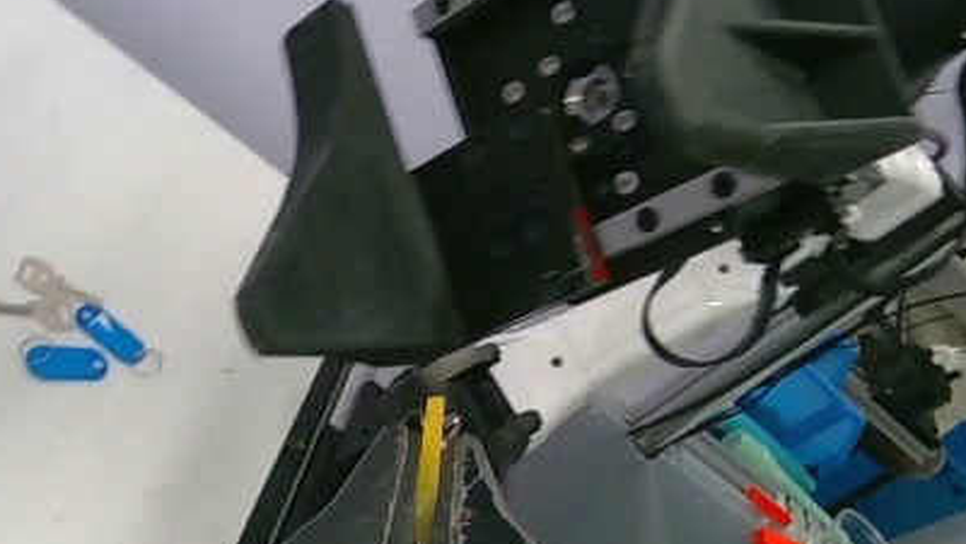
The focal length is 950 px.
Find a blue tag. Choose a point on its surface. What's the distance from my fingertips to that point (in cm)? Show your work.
Where the fingertips would meet: pixel (433, 449), depth ≈ 14.9 cm
Blue tag: pixel (54, 363), depth ≈ 54.4 cm
Ahead = object depth − fingertip depth = 54.4 − 14.9 = 39.5 cm
Right of the fingertips ≈ -23.1 cm
Down from the fingertips ≈ -0.3 cm
Total distance = √(ahead² + right² + down²) = √(39.5² + (-23.1)² + (-0.3)²) = 45.8 cm
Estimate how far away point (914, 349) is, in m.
1.422
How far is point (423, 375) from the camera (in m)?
0.548
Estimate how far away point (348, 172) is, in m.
0.226
